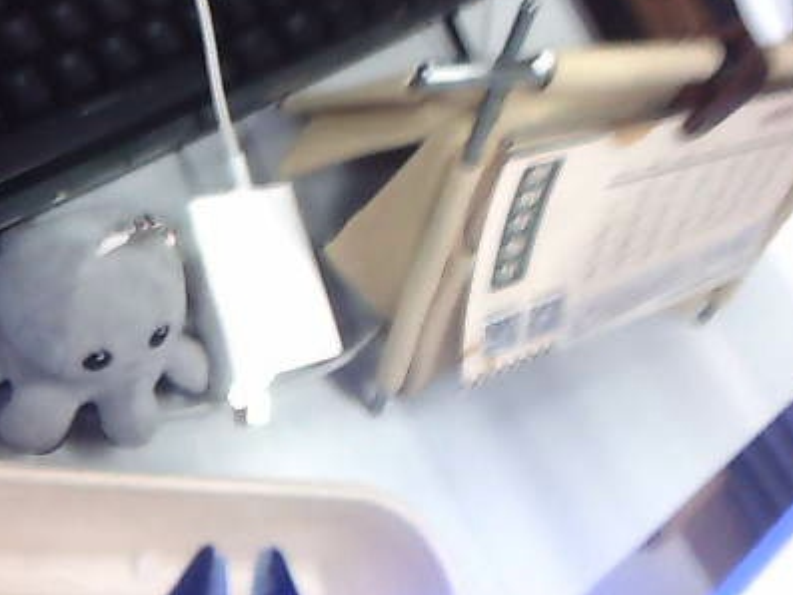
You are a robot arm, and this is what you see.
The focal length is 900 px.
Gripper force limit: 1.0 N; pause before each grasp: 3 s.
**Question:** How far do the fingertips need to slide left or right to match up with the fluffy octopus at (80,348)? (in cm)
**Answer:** Left by 6.5 cm.

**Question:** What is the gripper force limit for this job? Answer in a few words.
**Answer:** 1.0 N

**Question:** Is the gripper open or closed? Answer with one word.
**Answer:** Open

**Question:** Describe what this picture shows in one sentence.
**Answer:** A blurry view of a pale surface with a grey plush octopus, a white adapter on a cable and a tan object with a printed label, next to a black keyboard.

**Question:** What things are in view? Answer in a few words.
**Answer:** Plush octopus, white adapter, labelled tan object, keyboard, beige tray

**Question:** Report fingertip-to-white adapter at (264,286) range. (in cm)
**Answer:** 22.6 cm.

